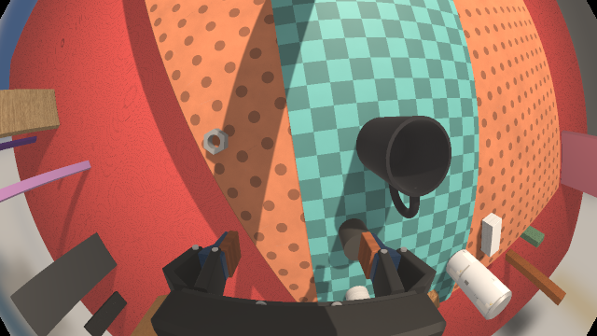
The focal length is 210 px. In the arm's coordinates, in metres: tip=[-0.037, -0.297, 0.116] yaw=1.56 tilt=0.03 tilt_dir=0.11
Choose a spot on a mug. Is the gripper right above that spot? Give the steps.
Mug: pixel (409, 156)
Going straight down, the gripper lands at: (299, 202)
Offset right in the image ≈ 0.125 m
Offset up in the image ≈ 0.061 m
Image right, in the arm's axes = (cos(yaw), sin(yaw)) = (cos(1.56), sin(1.56)) = (0.011, 1.000)
Image up, in the arm's axes = (-sin(yaw), cos(yaw)) = (-1.000, 0.011)
Move = offset right × image right + offset up × image up = 0.125 × (0.011, 1.000) + 0.061 × (-1.000, 0.011) = (-0.060, 0.126) m
New position = tip + move = (-0.037, -0.297) + (-0.060, 0.126) = (-0.097, -0.171) m
Distance to move = √((-0.060)² + 0.126²) = 0.140 m
Lined up (within 0.02 m)? 0.140 ≥ 0.02, so no
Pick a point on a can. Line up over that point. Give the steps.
Can: pixel (478, 284)
Going straight down, the gripper lands at: (299, 202)
Offset right in the image ≈ 0.261 m
Offset up in the image ≈ -0.108 m
Image right, in the arm's axes = (cos(yaw), sin(yaw)) = (cos(1.56), sin(1.56)) = (0.011, 1.000)
Image up, in the arm's axes = (-sin(yaw), cos(yaw)) = (-1.000, 0.011)
Move = offset right × image right + offset up × image up = 0.261 × (0.011, 1.000) + (-0.108) × (-1.000, 0.011) = (0.111, 0.260) m
New position = tip + move = (-0.037, -0.297) + (0.111, 0.260) = (0.074, -0.037) m
Distance to move = √(0.111² + 0.260²) = 0.283 m
Lined up before moving (within 0.02 m)? 0.283 ≥ 0.02, so no
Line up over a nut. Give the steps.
Nut: pixel (209, 142)
Going straight down, the gripper lands at: (299, 202)
Offset right in the image ≈ -0.105 m
Offset up in the image ≈ 0.074 m
Image right, in the arm's axes = (cos(yaw), sin(yaw)) = (cos(1.56), sin(1.56)) = (0.011, 1.000)
Image up, in the arm's axes = (-sin(yaw), cos(yaw)) = (-1.000, 0.011)
Move = offset right × image right + offset up × image up = -0.105 × (0.011, 1.000) + 0.074 × (-1.000, 0.011) = (-0.075, -0.104) m
New position = tip + move = (-0.037, -0.297) + (-0.075, -0.104) = (-0.112, -0.401) m
Distance to move = √((-0.075)² + (-0.104)²) = 0.128 m
Lined up before moving (within 0.02 m)? 0.128 ≥ 0.02, so no
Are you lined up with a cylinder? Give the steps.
Cylinder: pixel (352, 237)
Going straight down, the gripper lands at: (299, 202)
Offset right in the image ≈ 0.057 m
Offset up in the image ≈ -0.025 m
Image right, in the arm's axes = (cos(yaw), sin(yaw)) = (cos(1.56), sin(1.56)) = (0.011, 1.000)
Image up, in the arm's axes = (-sin(yaw), cos(yaw)) = (-1.000, 0.011)
Move = offset right × image right + offset up × image up = 0.057 × (0.011, 1.000) + (-0.025) × (-1.000, 0.011) = (0.026, 0.057) m
New position = tip + move = (-0.037, -0.297) + (0.026, 0.057) = (-0.011, -0.240) m
Distance to move = √(0.026² + 0.057²) = 0.063 m
Lined up (within 0.02 m)? 0.063 ≥ 0.02, so no
